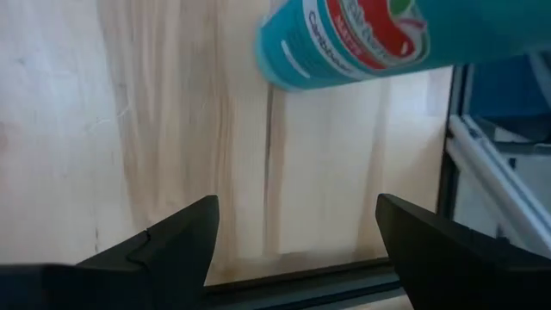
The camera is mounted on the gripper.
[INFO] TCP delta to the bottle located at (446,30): right: 30mm / up: 61mm / back: 24mm
